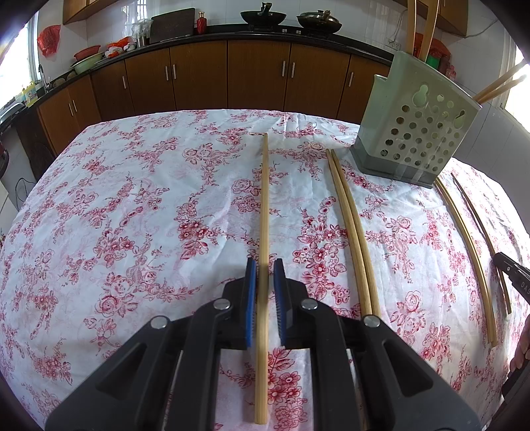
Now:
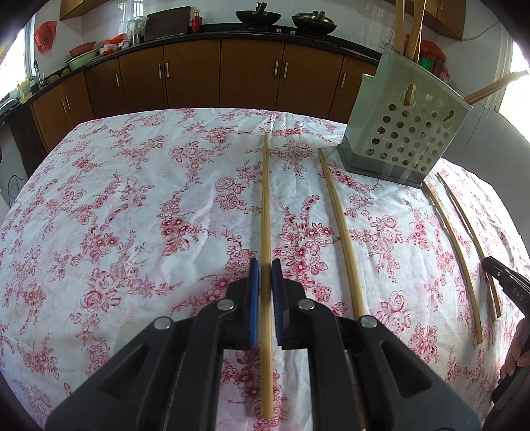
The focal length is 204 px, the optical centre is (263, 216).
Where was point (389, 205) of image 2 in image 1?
[403, 206]
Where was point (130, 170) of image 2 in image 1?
[143, 172]
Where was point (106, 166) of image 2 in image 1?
[118, 169]
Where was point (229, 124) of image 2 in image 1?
[242, 125]
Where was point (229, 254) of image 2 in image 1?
[249, 257]
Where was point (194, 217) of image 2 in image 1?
[213, 220]
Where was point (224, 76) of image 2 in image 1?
[231, 76]
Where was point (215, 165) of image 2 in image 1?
[230, 167]
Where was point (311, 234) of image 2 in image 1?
[330, 236]
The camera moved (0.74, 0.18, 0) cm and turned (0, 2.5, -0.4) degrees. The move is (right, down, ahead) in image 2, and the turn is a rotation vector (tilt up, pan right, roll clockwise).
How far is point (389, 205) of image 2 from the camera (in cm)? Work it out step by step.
In image 1: (403, 206)
Lens distortion: too large to triangulate
Estimated depth ≈ 18.8 cm
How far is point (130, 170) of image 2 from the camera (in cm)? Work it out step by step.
In image 1: (143, 172)
Lens distortion: too large to triangulate
Estimated depth ≈ 18.0 cm
